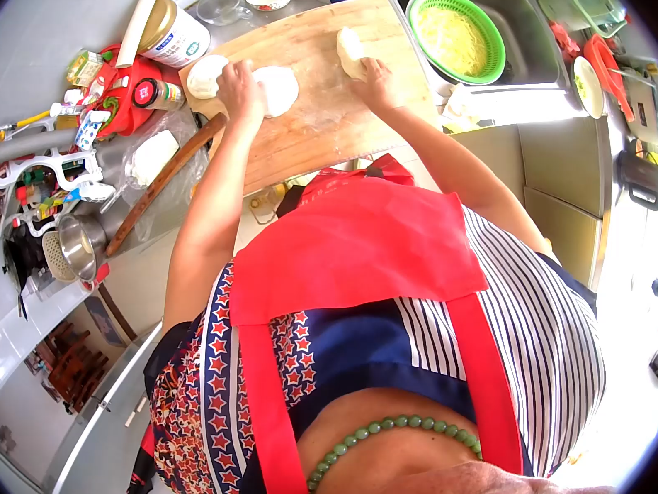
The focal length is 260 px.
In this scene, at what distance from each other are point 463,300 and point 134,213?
28.65 inches

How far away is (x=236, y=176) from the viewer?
13.32 inches

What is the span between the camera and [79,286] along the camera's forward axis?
1.496m

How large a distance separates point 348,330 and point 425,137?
0.320 metres

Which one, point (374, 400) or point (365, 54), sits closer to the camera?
point (374, 400)

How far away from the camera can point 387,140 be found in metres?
0.488

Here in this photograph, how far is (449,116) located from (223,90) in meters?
0.458

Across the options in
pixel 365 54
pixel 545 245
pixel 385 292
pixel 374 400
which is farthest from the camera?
pixel 365 54

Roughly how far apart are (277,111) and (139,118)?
337 millimetres

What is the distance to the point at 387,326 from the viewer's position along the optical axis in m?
0.156

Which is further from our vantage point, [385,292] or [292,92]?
[292,92]

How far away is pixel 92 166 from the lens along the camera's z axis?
0.482 metres

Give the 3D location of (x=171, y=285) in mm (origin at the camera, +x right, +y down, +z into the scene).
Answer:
(-183, 46, 257)

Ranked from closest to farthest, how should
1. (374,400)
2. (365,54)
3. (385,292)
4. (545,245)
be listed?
(374,400), (385,292), (545,245), (365,54)

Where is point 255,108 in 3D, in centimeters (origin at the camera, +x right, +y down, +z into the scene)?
(-11.6, -22.3, 35.6)

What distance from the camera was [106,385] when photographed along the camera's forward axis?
111.6cm

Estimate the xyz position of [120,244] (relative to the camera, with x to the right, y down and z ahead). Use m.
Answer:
(-0.629, -0.007, 0.582)

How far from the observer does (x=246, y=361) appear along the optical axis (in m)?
0.158

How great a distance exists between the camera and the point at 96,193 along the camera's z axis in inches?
18.79

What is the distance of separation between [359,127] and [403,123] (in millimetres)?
129

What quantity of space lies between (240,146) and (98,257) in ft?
2.079

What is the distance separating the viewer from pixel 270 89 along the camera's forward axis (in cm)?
41.1
